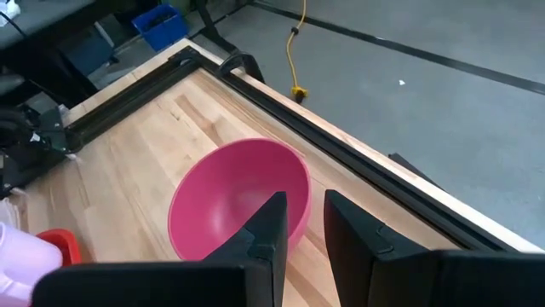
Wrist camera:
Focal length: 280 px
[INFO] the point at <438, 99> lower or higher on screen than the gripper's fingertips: higher
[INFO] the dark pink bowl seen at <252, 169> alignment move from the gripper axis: 0.04 meters left, then 0.08 meters down
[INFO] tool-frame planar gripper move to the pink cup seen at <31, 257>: 0.30 meters left, then 0.17 meters down
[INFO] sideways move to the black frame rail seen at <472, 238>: 0.17 meters right
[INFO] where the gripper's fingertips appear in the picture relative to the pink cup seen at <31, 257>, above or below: above
